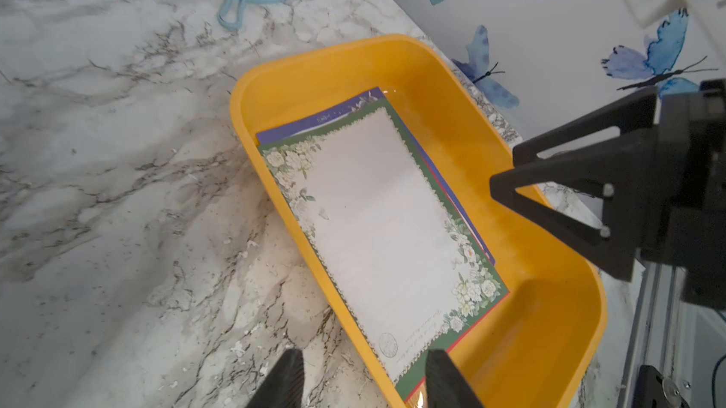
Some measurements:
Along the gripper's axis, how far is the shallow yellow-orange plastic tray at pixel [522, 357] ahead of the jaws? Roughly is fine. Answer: 120 millimetres
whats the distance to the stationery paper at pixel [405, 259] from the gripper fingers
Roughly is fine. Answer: 205 millimetres
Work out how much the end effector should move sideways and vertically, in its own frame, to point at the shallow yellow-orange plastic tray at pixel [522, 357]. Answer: 154 millimetres to the right and 166 millimetres down
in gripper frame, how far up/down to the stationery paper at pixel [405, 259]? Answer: 98 millimetres down
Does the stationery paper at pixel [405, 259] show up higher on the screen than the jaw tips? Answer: yes
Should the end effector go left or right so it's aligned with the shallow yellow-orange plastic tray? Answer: right
